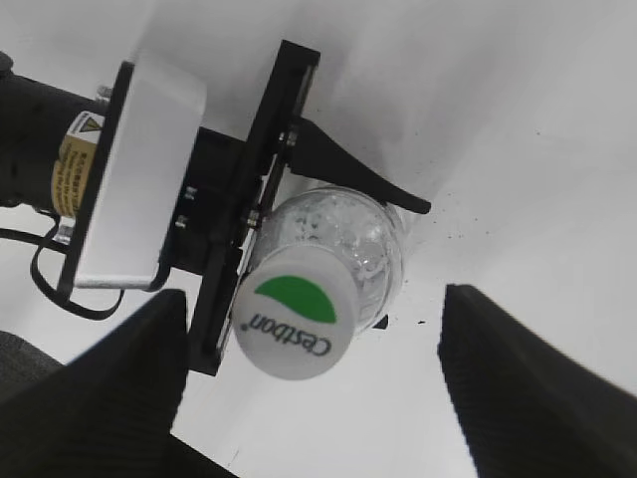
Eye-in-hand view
Question: What's the sideways correction so the jaws line up with the cap at column 294, row 311? Use a full sentence.
Answer: Measured left/right from the fingertips, the cap at column 294, row 311 sits 5 millimeters to the left.

Question: For this image, determine the depth of the cap at column 294, row 311. Use a full sentence.
Answer: The range from the camera to the cap at column 294, row 311 is 120 millimeters.

